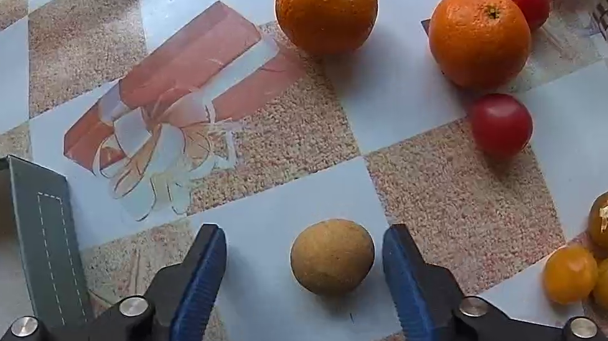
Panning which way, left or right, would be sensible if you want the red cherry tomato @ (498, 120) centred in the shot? Right
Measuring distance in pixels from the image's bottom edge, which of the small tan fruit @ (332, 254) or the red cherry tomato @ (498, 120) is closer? The small tan fruit
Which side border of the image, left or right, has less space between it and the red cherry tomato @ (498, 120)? Right
